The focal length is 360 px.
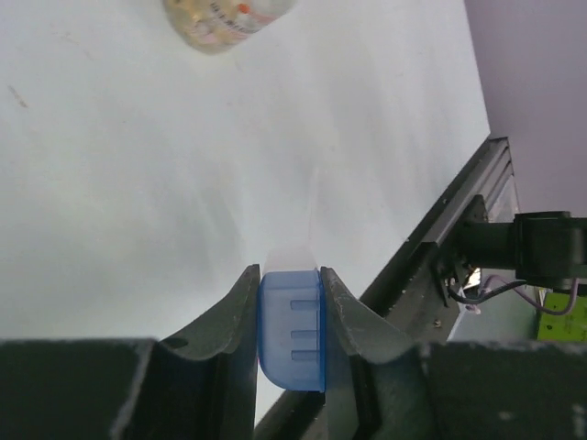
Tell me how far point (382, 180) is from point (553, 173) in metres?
0.50

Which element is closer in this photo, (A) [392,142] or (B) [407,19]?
(A) [392,142]

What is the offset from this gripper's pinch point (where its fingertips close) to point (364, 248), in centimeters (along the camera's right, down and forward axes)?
(6.7, 0.7, 19.4)

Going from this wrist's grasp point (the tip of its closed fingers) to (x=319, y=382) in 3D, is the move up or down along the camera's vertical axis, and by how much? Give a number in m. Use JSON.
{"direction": "down", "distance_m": 0.033}

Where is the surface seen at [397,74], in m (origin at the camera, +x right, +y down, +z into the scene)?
(0.113, -0.166, 0.400)

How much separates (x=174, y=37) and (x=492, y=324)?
0.64m

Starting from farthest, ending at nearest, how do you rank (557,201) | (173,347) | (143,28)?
(557,201) > (143,28) > (173,347)

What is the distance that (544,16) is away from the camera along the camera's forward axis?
557 millimetres

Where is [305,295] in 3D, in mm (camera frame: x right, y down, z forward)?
(3, 24, 118)

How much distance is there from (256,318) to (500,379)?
8.4 centimetres

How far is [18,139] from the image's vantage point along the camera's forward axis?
15.6cm

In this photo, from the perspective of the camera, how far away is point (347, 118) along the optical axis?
1.081ft

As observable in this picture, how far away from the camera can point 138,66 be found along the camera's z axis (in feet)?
0.64

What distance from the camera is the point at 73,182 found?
171 millimetres

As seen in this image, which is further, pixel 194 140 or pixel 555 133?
pixel 555 133

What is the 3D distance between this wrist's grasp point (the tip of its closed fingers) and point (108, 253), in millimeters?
99

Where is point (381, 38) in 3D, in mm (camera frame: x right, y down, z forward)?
(89, -196, 376)

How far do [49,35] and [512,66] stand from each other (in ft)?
2.26

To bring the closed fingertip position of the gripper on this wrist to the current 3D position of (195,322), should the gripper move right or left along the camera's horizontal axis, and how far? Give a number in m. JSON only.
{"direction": "left", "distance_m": 0.024}

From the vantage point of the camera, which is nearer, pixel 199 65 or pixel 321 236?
pixel 199 65

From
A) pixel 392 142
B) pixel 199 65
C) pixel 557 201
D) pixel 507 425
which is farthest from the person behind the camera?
pixel 557 201

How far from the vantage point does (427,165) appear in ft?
1.47

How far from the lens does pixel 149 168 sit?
0.649 ft

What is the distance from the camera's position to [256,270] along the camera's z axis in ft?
0.46

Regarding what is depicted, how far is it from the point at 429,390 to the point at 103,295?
7.14 inches

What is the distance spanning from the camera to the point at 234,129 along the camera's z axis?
0.24 meters

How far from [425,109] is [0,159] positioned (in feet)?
1.40
